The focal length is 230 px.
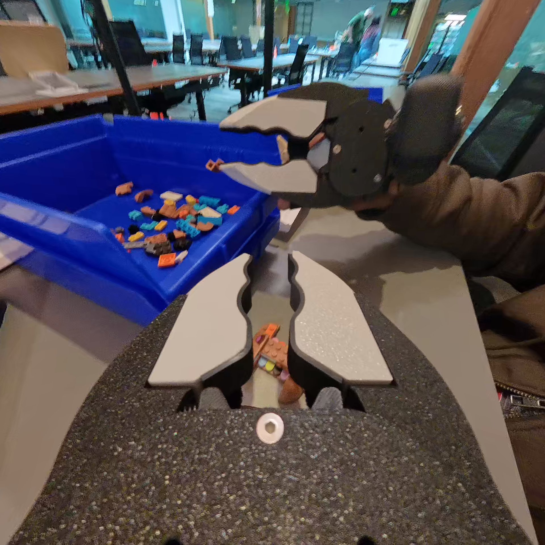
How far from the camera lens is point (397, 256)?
1.124 feet

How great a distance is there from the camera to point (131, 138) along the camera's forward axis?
326 mm

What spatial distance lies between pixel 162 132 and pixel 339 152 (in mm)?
243

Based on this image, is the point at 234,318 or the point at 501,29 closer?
the point at 234,318

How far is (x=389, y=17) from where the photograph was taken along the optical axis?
190.32 inches

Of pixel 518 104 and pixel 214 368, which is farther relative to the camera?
pixel 518 104

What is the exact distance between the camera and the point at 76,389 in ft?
0.645

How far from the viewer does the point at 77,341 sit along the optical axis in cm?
22.6

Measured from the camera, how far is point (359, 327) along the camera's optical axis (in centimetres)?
7.9

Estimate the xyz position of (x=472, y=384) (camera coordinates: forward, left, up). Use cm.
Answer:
(21.7, -19.0, -10.6)

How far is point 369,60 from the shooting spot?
4.680 m

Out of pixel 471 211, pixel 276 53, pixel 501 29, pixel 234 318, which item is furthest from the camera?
pixel 276 53

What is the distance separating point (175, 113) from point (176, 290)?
4677 millimetres

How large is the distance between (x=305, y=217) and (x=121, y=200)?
29.5 centimetres

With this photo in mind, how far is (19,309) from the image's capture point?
0.809ft

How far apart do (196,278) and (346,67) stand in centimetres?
667.8

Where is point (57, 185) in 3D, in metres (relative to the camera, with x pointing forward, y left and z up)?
(0.302, 0.284, 0.115)

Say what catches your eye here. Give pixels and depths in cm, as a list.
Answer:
- black chair (507, 132): 106.1 cm
- brown-and-orange brick assembly (270, 348): 21.5 cm
- blue bin (58, 153): 29.5 cm
- grey table (383, 280): 30.7 cm
